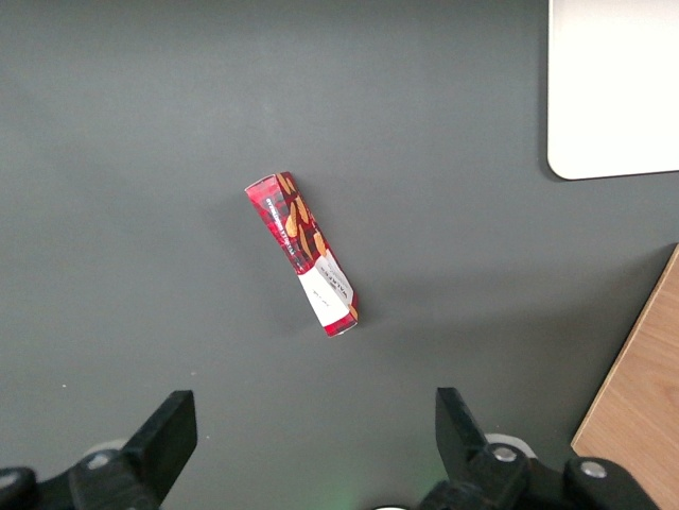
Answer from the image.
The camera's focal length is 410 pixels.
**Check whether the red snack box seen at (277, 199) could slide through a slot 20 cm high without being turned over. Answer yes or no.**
yes

